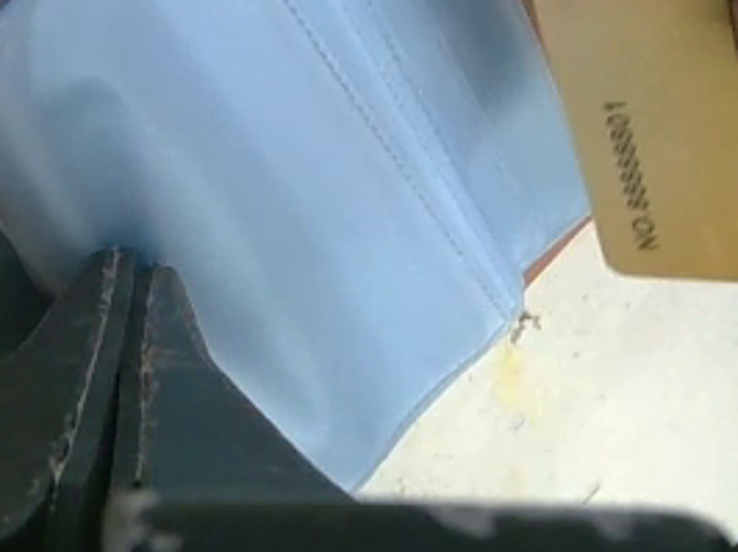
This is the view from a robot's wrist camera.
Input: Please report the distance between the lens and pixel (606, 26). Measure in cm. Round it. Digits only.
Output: 13
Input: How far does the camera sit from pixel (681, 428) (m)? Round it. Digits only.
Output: 0.26
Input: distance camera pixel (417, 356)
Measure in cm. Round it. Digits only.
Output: 18
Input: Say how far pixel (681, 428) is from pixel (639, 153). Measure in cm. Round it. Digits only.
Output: 13
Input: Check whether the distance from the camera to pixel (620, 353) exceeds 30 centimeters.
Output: No
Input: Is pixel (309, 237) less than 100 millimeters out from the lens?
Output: No
